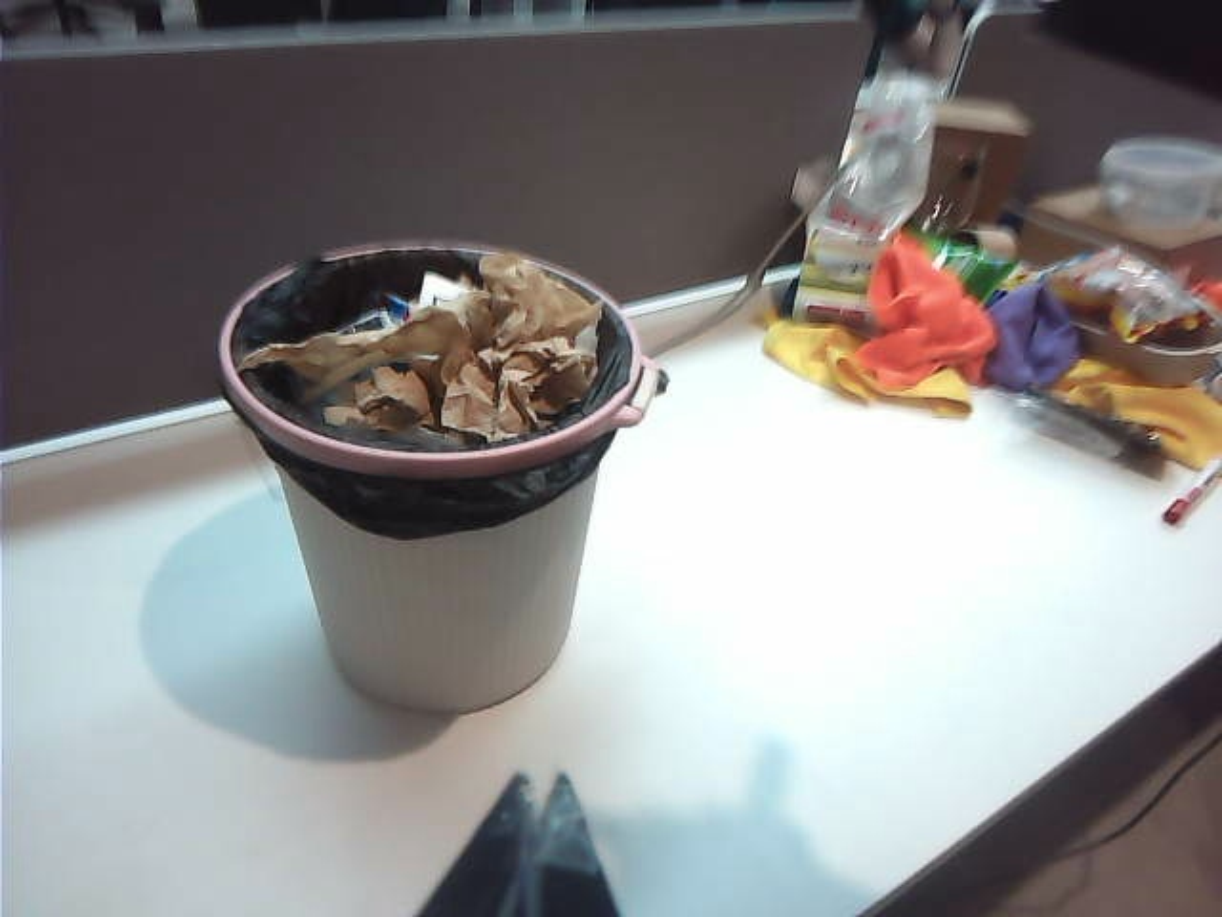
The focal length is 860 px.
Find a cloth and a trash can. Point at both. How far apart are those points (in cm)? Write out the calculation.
Cloth: pixel (1037, 335), depth ≈ 104.4 cm
Trash can: pixel (443, 554), depth ≈ 50.8 cm
Offset in the image plane ≈ 63.3 cm
Depth offset = 104.4 − 50.8 = 53.6 cm
Straight-line distance = √(offset in the image plane² + depth offset²) = √(63.3² + 53.6²) = 82.9 cm
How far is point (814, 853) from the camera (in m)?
0.571
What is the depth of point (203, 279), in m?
0.772
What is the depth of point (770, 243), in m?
1.167
